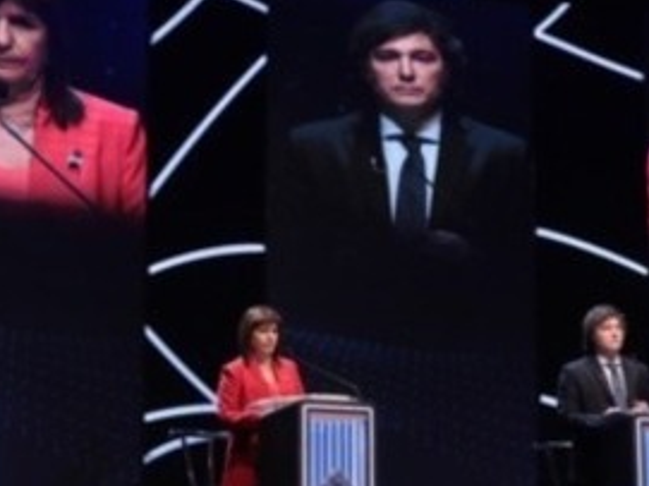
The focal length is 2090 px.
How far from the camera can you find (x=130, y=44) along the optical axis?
1061cm

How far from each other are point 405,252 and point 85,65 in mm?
1987

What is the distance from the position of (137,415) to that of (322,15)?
8.07ft

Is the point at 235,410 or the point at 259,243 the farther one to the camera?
the point at 259,243

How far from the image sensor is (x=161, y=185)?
10912mm

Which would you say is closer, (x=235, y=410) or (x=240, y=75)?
(x=235, y=410)

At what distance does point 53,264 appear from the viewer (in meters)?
10.2

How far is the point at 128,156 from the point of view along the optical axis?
10.5 metres

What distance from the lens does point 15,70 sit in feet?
33.6

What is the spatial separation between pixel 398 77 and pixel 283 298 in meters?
1.42

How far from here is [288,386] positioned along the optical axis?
9250 millimetres

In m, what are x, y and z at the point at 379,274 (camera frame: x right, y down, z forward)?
(0.29, 0.17, 11.06)

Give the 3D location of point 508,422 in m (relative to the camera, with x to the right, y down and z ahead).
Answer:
(0.99, 0.97, 11.21)

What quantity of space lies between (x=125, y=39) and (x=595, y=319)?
276cm

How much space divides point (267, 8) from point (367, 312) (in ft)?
5.66

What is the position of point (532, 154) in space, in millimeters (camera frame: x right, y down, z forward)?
(1160, -494, 11589)

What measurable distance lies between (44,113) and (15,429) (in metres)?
1.55

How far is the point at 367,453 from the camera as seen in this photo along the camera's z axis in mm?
8652

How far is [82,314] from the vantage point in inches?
403

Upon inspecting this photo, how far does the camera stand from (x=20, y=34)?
10.3m
